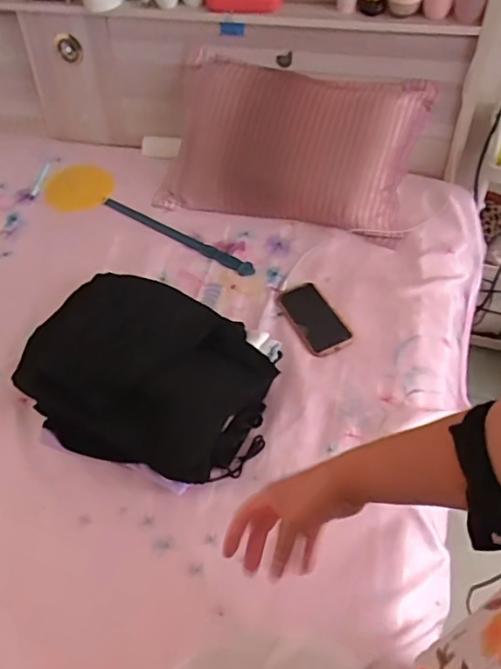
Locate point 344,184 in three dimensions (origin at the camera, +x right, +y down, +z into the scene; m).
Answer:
(0.245, -0.388, 1.428)

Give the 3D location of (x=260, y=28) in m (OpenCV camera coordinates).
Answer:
(0.021, -0.653, 1.166)

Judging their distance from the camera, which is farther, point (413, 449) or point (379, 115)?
point (379, 115)

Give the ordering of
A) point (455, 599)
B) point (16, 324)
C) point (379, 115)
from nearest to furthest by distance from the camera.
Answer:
point (455, 599), point (16, 324), point (379, 115)

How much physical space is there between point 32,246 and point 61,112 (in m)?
0.430

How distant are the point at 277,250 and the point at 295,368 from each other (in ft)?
0.999

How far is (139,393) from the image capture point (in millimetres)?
816

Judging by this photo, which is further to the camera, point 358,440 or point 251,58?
point 251,58

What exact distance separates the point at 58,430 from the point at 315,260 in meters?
0.582

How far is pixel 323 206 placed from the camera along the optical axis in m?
1.188

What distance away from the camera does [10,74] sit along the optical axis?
1.362m

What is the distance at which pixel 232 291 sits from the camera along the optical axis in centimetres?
109.4

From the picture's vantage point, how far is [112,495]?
843 mm

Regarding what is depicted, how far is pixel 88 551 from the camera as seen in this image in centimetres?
80.3

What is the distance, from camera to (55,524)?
828 mm

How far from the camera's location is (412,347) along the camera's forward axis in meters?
0.973

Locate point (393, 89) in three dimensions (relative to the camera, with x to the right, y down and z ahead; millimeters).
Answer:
(297, -511, 1144)

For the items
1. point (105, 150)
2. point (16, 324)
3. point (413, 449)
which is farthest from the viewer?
point (105, 150)

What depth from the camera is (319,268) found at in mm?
1105

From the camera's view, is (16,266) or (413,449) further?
(16,266)

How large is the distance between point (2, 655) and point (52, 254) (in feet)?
2.397

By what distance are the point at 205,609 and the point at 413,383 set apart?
0.466 m

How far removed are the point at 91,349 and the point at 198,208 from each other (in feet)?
1.726
